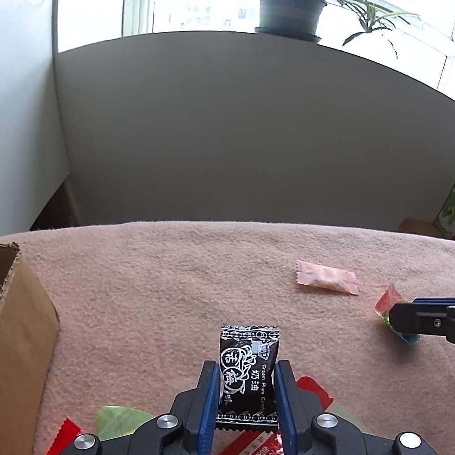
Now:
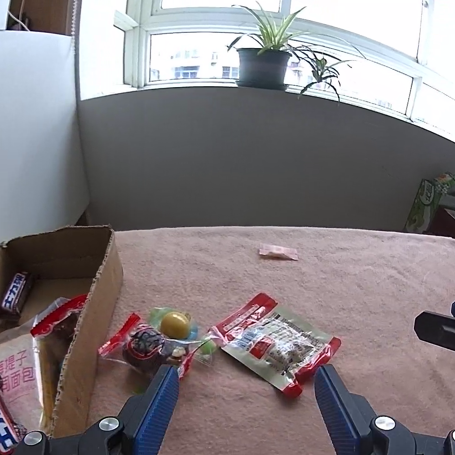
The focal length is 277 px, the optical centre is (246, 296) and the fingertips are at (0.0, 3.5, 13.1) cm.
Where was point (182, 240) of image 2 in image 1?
[163, 248]
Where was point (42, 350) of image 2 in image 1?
out of view
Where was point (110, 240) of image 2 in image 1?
[10, 271]
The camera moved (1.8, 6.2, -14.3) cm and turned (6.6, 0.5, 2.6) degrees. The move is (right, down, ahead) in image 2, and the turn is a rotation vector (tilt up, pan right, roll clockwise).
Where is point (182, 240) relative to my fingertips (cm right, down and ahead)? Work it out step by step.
Same point in image 1: (163, 248)
Lens distortion: small
Corrected for the turn = (163, 248) rotated by (-6.6, -0.5, -2.6) degrees = (160, 284)
Disparity in y = 284 - 240 = 44 px
Pixels from centre = 284 - 296 = -12 px
Depth = (focal length * move down - pixels from centre * move ahead) / disparity = (277 * 6.2 - (-12) * (-14.3)) / 44 = (1717.4 - 171.6) / 44 = 1545.8 / 44 = 35.1 cm
Right of the camera ≈ -8.5 cm
Down from the camera ≈ -7.4 cm
From the fingertips = (right, down, depth) - fingertips = (-8.5, -7.4, 35.1) - (0.0, 3.5, 13.1) = (-8.5, -10.9, 22.0) cm
Between the fingers? no
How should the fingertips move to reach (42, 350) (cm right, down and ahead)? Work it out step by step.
Same point in image 1: out of view, so can't triangulate
Depth by eye ≈ 16.6 cm
Right of the camera ≈ -15.5 cm
Down from the camera ≈ 4.1 cm
From the fingertips = (right, down, depth) - fingertips = (-15.5, 4.1, 16.6) - (0.0, 3.5, 13.1) = (-15.5, 0.6, 3.5) cm
Between the fingers? no
